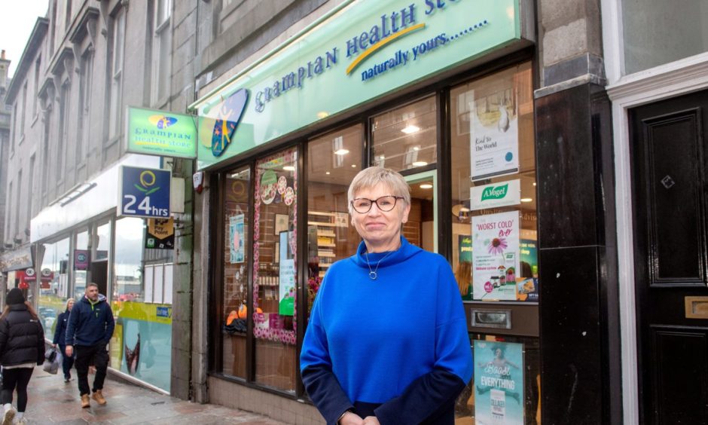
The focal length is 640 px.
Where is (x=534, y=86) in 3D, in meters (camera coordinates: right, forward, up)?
(1.35, 4.80, 0.94)

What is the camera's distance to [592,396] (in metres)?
3.99

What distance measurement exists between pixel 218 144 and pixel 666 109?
6.69 m

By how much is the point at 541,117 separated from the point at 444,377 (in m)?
2.72

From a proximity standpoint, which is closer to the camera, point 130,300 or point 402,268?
point 402,268

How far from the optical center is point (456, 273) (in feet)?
18.0

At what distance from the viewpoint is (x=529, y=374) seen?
4.82 m

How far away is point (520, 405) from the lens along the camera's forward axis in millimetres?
4871

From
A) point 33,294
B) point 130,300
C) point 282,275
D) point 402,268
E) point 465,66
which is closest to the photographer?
point 402,268

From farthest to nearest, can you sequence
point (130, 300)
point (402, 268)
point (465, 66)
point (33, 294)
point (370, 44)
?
point (33, 294)
point (130, 300)
point (370, 44)
point (465, 66)
point (402, 268)

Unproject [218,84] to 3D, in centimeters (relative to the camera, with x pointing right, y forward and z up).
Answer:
(-205, 971, 193)

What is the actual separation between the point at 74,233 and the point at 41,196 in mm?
5681

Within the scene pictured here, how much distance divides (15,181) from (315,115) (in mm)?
27367

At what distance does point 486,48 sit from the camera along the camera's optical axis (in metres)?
4.89

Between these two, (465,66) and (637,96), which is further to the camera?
(465,66)

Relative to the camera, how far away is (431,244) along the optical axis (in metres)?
5.90

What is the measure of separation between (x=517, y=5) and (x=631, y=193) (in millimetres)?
1584

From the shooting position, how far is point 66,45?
19.5 meters

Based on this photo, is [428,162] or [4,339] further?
[4,339]

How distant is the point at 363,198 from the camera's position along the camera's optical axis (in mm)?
2537

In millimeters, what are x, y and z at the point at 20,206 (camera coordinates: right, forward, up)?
(-14713, 28406, 283)

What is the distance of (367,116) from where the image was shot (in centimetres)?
682

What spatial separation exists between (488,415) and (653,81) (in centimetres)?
279
